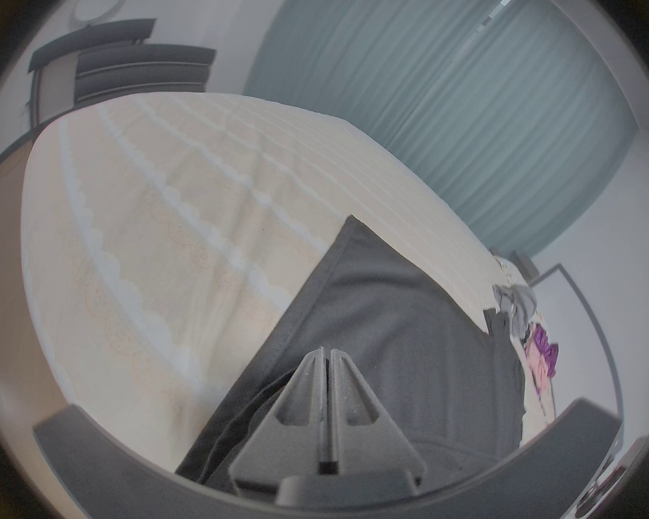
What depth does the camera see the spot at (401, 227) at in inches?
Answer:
13.1 inches.
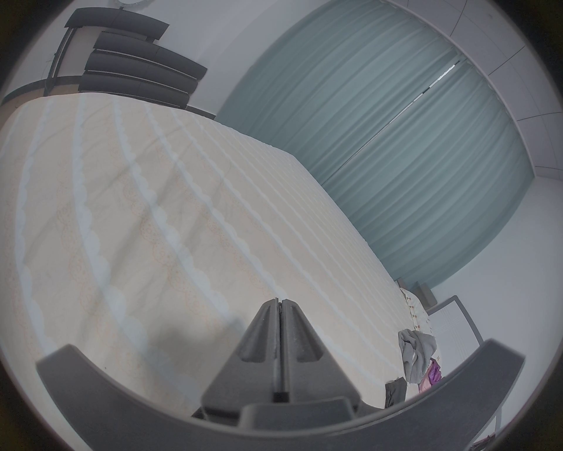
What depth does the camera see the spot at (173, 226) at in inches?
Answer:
5.8 inches.
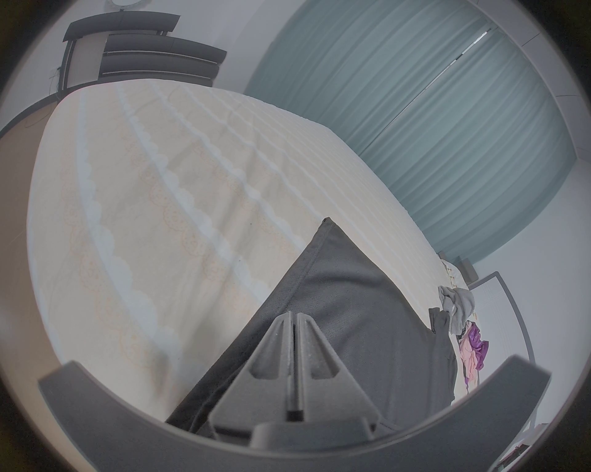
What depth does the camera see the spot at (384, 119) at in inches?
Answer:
43.1 inches.
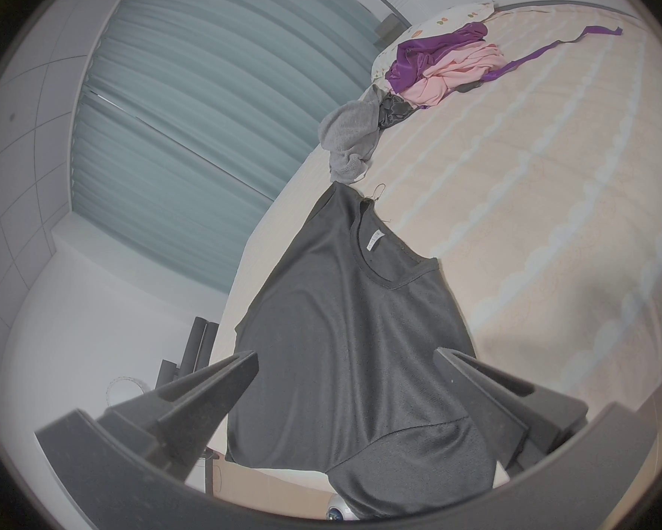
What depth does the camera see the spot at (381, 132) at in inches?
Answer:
16.7 inches.
